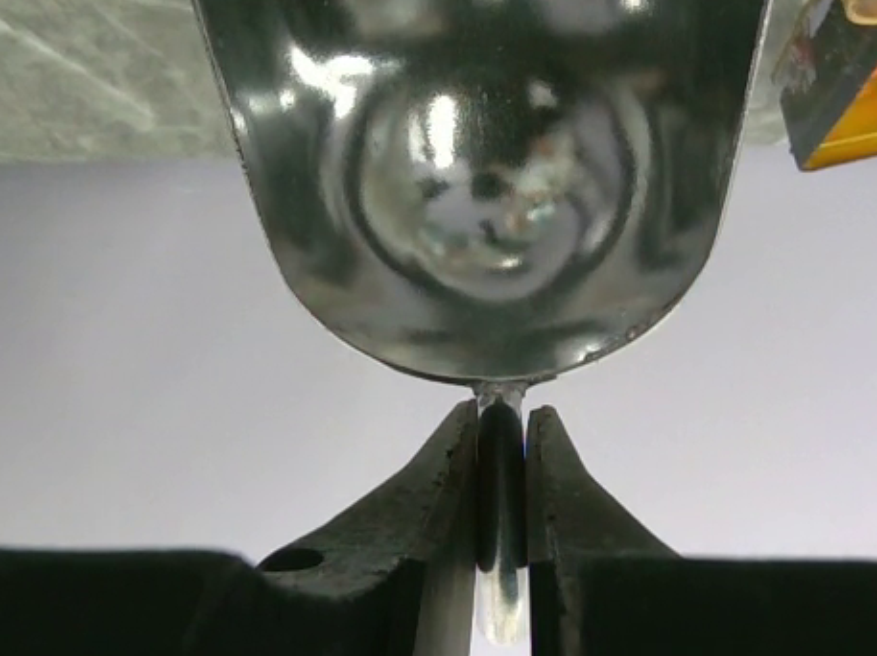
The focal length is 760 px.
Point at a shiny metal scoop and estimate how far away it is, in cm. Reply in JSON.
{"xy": [486, 68], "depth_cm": 9.2}
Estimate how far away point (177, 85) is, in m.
0.301
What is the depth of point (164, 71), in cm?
29.0
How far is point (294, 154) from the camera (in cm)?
9.4
